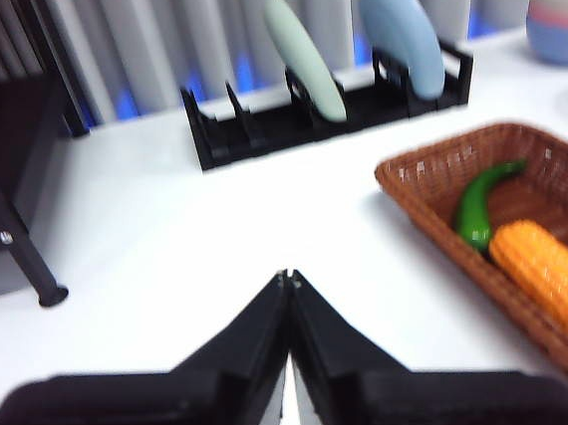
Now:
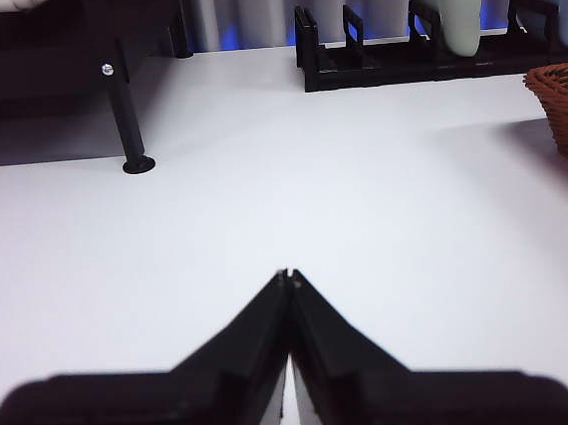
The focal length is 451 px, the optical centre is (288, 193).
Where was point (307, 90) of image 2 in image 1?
[204, 168]
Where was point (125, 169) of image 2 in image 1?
[39, 303]
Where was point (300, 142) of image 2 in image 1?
[201, 240]
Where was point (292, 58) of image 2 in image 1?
[187, 127]
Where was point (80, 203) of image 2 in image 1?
[4, 352]
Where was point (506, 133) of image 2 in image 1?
[374, 204]
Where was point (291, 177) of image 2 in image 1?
[195, 286]
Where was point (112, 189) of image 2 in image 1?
[31, 329]
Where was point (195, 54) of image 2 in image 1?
[92, 130]
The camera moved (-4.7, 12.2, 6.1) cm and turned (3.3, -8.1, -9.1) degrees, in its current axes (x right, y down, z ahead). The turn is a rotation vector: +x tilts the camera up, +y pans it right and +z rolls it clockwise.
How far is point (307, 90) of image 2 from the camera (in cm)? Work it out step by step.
Match in image 1: (204, 168)
Lens distortion: small
Corrected for the turn = (204, 168) rotated by (-3.3, 8.1, 9.1) degrees = (271, 186)
Shift in y = 186 - 90 = 96 px
Pixels from centre = 186 - 193 = -7 px
Depth = (focal length * move down - pixels from centre * move ahead) / shift = (451 * 12.2 - (-7) * 6.1) / 96 = (5502.2 - (-42.7)) / 96 = 5544.9 / 96 = 57.8 cm
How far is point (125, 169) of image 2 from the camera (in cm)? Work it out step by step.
Match in image 1: (39, 303)
Lens distortion: small
Corrected for the turn = (39, 303) rotated by (-3.3, 8.1, 9.1) degrees = (99, 289)
Shift in y = 289 - 169 = 120 px
Pixels from centre = 289 - 193 = 96 px
Depth = (focal length * move down - pixels from centre * move ahead) / shift = (451 * 12.2 - 96 * 6.1) / 120 = (5502.2 - 585.6) / 120 = 4916.6 / 120 = 41.0 cm
